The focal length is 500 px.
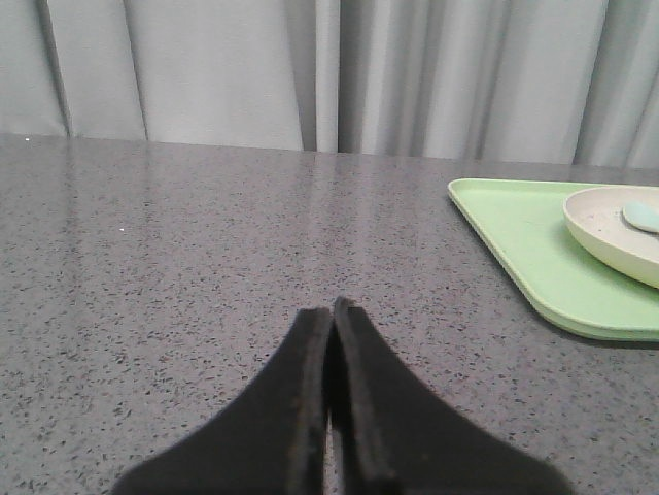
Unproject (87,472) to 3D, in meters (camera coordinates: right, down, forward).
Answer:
(-0.089, 0.090, 0.185)

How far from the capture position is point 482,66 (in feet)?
2.060

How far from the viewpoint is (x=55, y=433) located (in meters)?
0.201

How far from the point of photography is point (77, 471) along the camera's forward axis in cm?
18.5

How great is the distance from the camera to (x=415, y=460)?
2.38 inches

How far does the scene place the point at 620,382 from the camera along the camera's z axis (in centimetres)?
25.1

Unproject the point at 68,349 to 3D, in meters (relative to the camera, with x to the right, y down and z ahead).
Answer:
(-0.129, 0.061, 0.250)

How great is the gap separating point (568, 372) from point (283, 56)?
18.75 inches

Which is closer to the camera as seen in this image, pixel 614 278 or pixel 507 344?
pixel 507 344

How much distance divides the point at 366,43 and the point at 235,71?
0.529 feet

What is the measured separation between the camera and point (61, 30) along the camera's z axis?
22.74 inches

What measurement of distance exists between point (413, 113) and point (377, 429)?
24.38 inches

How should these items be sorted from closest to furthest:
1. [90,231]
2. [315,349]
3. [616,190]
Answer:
[315,349], [90,231], [616,190]

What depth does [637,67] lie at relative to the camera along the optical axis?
0.610 metres

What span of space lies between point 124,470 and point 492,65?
0.601 metres

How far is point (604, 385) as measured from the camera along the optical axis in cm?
24.8

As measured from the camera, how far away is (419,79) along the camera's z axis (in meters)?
0.639

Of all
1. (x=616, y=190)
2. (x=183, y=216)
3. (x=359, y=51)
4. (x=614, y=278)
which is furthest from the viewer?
(x=359, y=51)

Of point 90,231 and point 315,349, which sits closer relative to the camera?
point 315,349

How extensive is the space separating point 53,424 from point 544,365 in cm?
22.8

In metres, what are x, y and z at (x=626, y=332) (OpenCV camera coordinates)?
(0.158, 0.058, 0.272)

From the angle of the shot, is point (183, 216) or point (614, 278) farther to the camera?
point (183, 216)

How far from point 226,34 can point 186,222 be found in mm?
287
